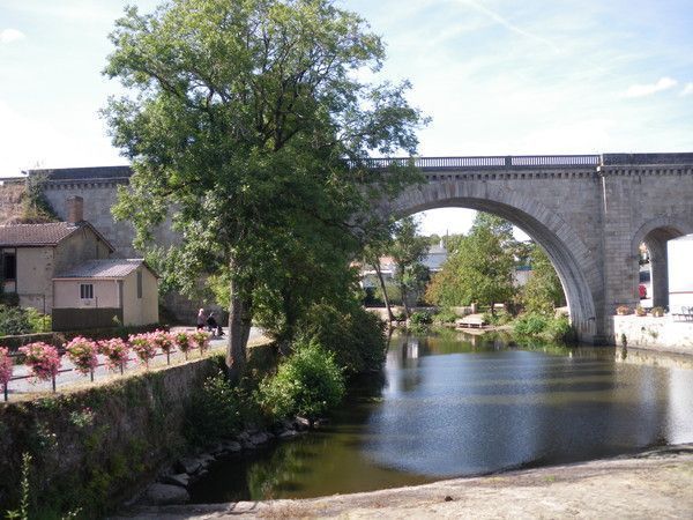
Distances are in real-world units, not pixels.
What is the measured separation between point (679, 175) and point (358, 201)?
27032mm

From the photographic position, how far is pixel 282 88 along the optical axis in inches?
755

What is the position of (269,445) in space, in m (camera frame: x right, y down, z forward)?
(-1.88, 4.54, 17.08)

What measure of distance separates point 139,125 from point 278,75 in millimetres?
4007

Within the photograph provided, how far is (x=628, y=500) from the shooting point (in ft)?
34.8

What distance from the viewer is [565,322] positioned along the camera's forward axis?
4322cm

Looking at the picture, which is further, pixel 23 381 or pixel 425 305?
pixel 425 305

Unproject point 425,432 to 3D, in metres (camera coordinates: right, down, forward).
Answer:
(2.06, 4.49, 18.16)

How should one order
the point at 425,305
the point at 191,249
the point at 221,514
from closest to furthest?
the point at 221,514, the point at 191,249, the point at 425,305

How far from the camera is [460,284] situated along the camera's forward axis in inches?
2500

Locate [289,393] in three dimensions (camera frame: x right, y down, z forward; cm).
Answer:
(-158, 370, 1934)

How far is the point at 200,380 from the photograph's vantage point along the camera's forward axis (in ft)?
55.5

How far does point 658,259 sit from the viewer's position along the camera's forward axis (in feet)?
142

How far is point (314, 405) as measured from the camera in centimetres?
1966

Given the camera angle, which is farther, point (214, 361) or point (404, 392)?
point (404, 392)

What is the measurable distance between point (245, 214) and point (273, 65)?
4652mm

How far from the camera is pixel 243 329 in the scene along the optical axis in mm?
19797

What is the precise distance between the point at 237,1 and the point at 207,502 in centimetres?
1221

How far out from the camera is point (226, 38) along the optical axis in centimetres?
1723

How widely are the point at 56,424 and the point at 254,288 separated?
8.59 meters

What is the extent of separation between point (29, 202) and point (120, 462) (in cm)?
2859

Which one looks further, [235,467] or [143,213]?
[143,213]

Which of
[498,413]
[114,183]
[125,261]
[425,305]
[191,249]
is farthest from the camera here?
[425,305]
